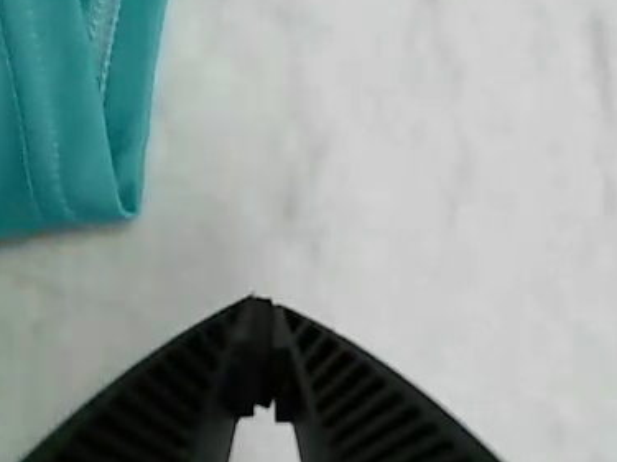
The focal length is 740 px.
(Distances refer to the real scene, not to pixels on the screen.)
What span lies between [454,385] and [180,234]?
0.064 metres

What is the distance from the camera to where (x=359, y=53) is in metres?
0.154

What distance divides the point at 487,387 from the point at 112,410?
7.8 centimetres

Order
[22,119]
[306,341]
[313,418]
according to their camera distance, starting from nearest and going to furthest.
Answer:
1. [313,418]
2. [306,341]
3. [22,119]

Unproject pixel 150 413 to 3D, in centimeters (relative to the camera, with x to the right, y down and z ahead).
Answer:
(-2.1, 2.4, 10.0)

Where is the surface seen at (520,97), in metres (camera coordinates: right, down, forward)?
(0.043, -0.027, 0.151)

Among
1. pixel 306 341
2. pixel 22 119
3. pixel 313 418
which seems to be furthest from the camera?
pixel 22 119

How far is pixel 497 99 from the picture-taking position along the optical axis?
151 mm

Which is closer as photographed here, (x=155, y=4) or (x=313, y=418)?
(x=313, y=418)

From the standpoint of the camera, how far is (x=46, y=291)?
0.512 feet

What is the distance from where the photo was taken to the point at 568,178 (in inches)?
5.87

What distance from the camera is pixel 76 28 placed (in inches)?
5.86

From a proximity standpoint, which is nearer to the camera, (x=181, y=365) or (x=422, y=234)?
(x=181, y=365)

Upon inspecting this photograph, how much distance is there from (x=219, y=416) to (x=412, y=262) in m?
0.059

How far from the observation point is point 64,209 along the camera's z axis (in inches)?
5.76

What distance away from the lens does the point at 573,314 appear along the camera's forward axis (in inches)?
5.82

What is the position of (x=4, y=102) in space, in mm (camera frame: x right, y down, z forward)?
(-60, -25, 147)

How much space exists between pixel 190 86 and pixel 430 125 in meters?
0.051

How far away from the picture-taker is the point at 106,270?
0.510 ft

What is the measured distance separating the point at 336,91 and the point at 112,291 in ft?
0.205

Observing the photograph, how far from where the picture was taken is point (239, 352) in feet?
0.377

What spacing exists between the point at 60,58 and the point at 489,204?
91 millimetres

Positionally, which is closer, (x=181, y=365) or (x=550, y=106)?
(x=181, y=365)
